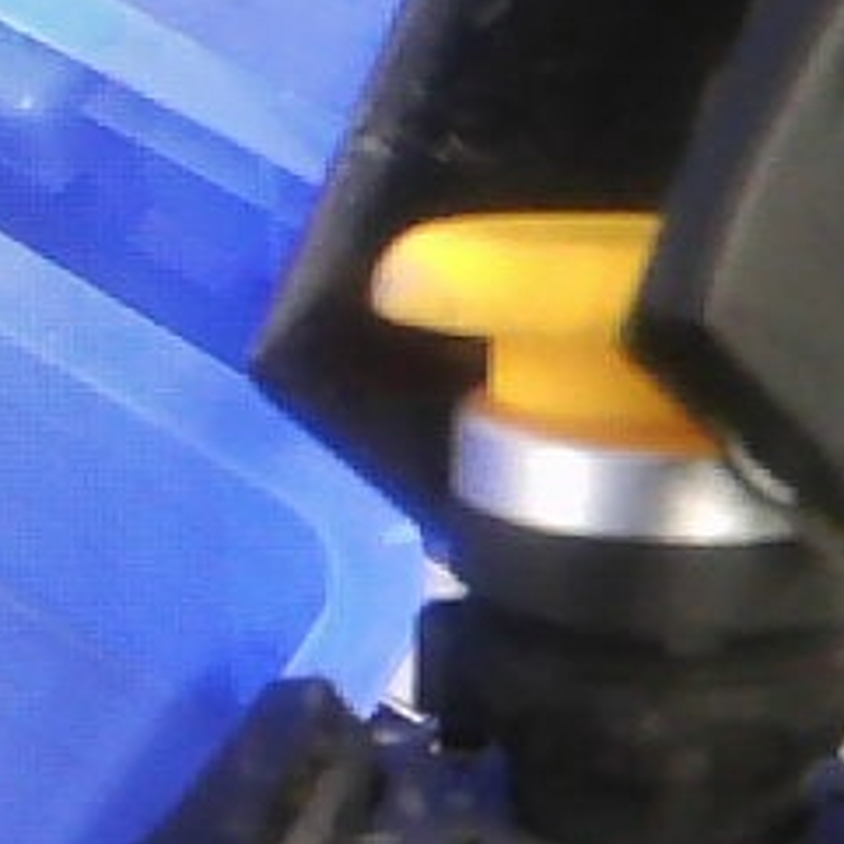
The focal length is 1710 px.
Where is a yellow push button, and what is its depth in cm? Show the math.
Position in the image: (541, 285)
Opposite edges: (546, 215), (546, 432)
Span in the image = 432 − 215 = 217 px
Real span ≈ 1.3 cm
Depth = focal length × real span / span in the image = 1710 × 1.3 / 217 = 10.2 cm
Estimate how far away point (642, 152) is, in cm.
12.9
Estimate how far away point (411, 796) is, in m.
0.111
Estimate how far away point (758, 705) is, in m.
0.103
